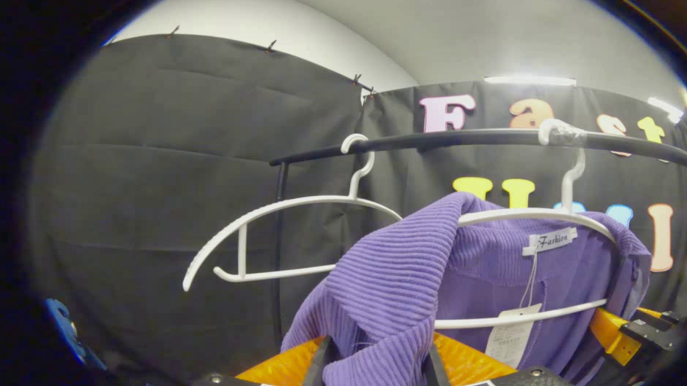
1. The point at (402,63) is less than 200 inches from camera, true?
Yes.
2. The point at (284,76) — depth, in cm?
104.3
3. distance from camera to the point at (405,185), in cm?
106.5
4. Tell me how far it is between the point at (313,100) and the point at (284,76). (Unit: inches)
9.0
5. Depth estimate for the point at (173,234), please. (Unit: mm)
667
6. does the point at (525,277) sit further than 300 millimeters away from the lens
No.
